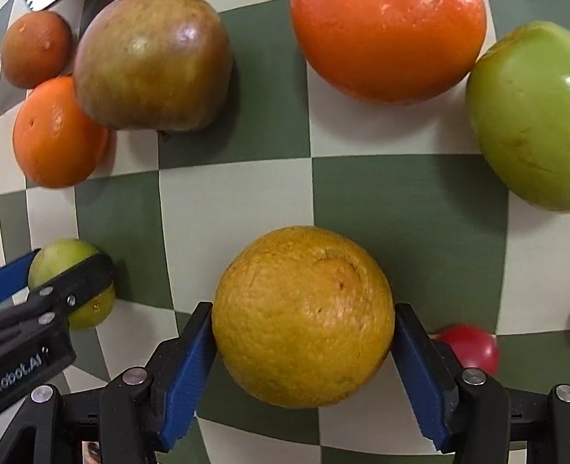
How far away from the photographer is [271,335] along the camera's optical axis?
0.087 meters

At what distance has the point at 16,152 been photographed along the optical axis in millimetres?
133

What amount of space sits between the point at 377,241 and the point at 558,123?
0.074 metres

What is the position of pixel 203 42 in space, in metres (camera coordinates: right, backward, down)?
(-0.028, -0.096, -0.062)

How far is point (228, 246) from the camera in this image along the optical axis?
0.455 feet

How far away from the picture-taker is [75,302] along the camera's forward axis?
0.129 metres

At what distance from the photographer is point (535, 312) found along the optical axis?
0.324 ft

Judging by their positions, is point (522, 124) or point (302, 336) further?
point (302, 336)

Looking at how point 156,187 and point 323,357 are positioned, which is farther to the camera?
point 156,187

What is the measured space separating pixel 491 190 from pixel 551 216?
2.6 cm

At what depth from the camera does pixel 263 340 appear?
87mm

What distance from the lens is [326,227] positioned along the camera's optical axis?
0.402 ft

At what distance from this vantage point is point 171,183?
144 millimetres

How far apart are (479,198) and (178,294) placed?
135 mm

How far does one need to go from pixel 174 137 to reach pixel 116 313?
0.353 feet

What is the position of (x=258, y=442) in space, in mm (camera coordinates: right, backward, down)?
(-15, -155, 113)

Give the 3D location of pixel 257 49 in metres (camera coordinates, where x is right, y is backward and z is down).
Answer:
(-0.012, -0.120, -0.072)

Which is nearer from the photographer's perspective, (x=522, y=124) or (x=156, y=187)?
(x=522, y=124)

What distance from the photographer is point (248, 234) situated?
13.4 cm

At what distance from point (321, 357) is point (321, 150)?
0.232 feet

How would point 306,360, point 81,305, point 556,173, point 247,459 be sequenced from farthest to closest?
point 247,459, point 81,305, point 306,360, point 556,173

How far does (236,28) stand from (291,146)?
2.27 inches

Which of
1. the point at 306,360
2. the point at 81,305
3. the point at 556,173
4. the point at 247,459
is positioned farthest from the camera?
the point at 247,459
